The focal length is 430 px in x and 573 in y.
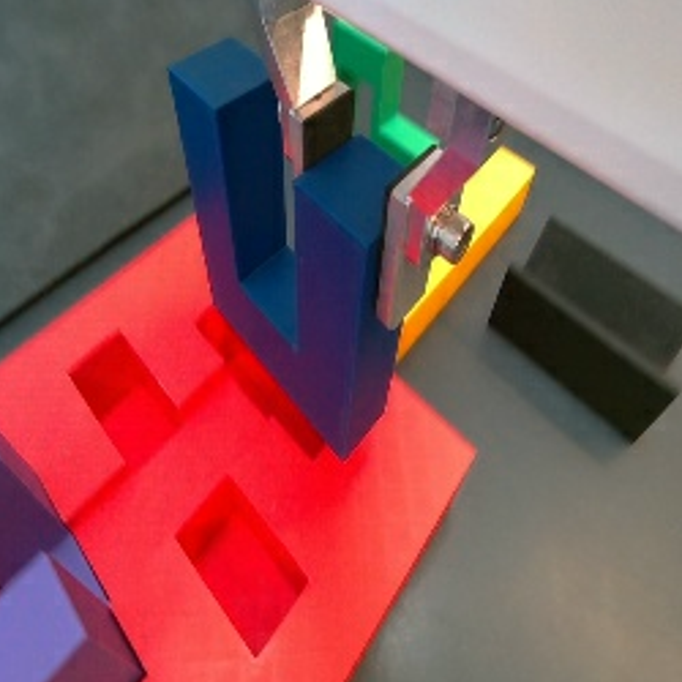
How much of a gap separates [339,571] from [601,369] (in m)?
0.214

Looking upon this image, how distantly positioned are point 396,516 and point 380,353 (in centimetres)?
8.2

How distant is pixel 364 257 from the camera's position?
12.1 centimetres

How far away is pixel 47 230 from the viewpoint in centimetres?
33.5

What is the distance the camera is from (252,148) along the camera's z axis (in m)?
0.167

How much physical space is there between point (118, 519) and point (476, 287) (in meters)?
0.296

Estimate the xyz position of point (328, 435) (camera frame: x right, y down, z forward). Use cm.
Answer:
(-0.6, 3.2, 19.1)

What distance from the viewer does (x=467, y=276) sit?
374 mm

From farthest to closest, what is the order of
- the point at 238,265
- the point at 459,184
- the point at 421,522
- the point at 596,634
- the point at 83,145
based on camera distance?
1. the point at 83,145
2. the point at 596,634
3. the point at 421,522
4. the point at 238,265
5. the point at 459,184

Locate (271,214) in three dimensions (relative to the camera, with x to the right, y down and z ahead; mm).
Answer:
(-32, -43, 193)

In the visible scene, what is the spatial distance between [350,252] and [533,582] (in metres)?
0.215

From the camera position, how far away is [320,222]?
129 mm

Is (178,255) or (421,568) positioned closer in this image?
(421,568)

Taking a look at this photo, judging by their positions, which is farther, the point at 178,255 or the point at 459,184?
the point at 178,255

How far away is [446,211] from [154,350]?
20.2 cm

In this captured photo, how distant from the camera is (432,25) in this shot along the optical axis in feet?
0.241

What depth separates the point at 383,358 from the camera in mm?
168

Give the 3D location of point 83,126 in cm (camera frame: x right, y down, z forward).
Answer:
(-21.5, -13.4, 34.9)

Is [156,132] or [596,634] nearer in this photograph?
[596,634]

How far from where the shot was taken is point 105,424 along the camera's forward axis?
279 mm

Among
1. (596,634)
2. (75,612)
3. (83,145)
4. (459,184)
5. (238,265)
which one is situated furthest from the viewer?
(83,145)

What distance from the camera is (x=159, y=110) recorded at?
38.5cm

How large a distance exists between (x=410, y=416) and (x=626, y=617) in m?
0.155
